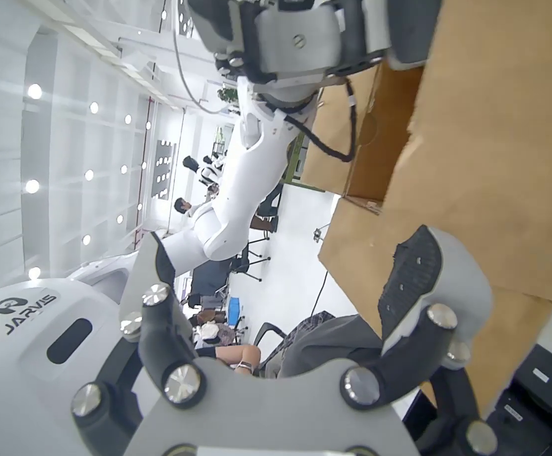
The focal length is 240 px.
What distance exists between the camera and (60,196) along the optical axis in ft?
14.432

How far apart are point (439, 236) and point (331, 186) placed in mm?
346

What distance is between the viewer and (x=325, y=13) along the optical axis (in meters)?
0.147

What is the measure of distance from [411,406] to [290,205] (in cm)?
278.0

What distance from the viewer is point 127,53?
506.2cm

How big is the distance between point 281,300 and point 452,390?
2868 millimetres

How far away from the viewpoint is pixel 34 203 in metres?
3.961

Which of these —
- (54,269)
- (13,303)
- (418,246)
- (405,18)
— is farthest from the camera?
(54,269)

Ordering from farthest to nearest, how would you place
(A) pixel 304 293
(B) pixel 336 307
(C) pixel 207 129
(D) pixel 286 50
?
(C) pixel 207 129 → (A) pixel 304 293 → (B) pixel 336 307 → (D) pixel 286 50

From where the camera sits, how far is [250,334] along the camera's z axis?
3650 mm

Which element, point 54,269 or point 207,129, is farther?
point 207,129

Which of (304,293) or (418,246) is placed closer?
(418,246)

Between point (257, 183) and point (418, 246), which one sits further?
point (257, 183)

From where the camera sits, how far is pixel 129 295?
0.089 meters

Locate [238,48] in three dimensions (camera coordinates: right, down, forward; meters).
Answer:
(-0.023, -0.103, 0.133)

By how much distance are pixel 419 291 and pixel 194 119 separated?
6.889 m

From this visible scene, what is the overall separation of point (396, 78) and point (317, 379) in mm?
438

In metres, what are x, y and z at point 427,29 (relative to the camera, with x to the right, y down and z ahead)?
(0.085, -0.112, 0.123)

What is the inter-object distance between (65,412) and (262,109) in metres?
0.361

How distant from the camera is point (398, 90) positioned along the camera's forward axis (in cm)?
36.1

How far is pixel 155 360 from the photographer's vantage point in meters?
0.066

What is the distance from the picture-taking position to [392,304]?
0.286 ft

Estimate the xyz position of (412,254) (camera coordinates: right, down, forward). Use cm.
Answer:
(5.1, 1.1, 8.8)
